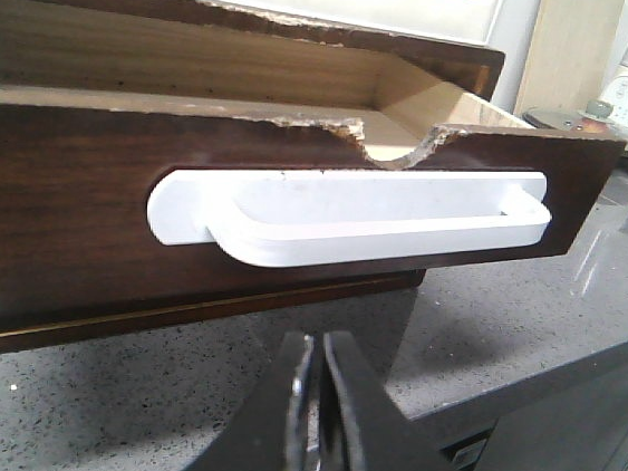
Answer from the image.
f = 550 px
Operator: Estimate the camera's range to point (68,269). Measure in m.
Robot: Approximately 0.195 metres
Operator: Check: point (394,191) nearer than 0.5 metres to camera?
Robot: Yep
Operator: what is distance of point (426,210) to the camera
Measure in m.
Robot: Approximately 0.259 metres
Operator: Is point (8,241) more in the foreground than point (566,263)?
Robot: Yep
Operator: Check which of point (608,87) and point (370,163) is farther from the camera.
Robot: Point (608,87)
